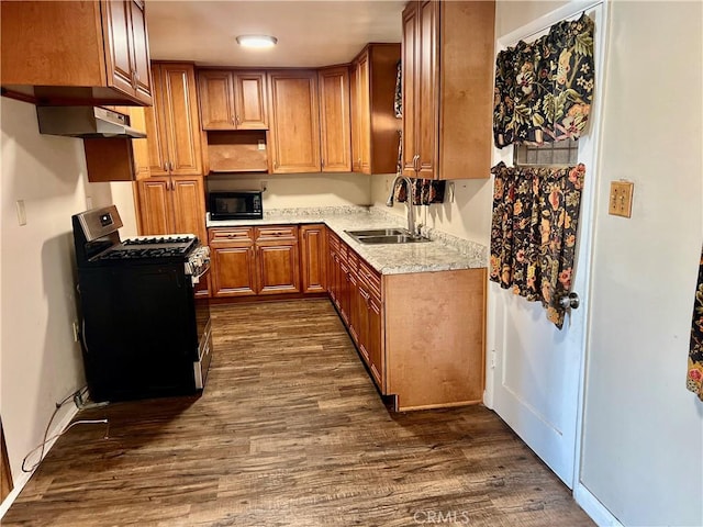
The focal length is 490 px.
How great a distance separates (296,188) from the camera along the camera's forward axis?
5.55 m

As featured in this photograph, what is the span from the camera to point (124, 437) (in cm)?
265

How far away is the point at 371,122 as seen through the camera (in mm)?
4078

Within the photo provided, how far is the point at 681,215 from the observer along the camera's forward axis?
1483 millimetres

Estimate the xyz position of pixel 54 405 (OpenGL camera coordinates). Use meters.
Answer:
(-1.62, -0.78, -2.66)

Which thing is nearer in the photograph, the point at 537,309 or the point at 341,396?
the point at 537,309

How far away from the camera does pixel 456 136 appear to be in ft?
8.69

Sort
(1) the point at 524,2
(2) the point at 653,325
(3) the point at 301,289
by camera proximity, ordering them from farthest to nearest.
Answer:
(3) the point at 301,289
(1) the point at 524,2
(2) the point at 653,325

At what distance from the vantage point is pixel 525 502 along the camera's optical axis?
208 cm

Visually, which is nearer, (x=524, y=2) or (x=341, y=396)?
(x=524, y=2)

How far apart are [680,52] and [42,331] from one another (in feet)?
9.88

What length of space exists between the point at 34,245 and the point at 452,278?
2.23 metres

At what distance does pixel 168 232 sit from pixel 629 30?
4.22m

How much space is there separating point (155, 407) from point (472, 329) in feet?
6.51

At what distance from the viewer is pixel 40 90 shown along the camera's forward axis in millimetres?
2311

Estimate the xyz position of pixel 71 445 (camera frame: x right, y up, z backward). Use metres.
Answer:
(-1.48, -0.96, -2.58)

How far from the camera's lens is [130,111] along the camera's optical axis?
361cm

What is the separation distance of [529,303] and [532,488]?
0.84 m

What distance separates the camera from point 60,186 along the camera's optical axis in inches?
113

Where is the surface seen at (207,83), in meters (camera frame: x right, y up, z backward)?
(-1.42, 1.76, -4.79)

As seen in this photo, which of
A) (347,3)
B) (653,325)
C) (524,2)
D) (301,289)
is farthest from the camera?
(301,289)

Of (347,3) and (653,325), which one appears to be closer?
(653,325)

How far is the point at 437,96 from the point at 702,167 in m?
1.46
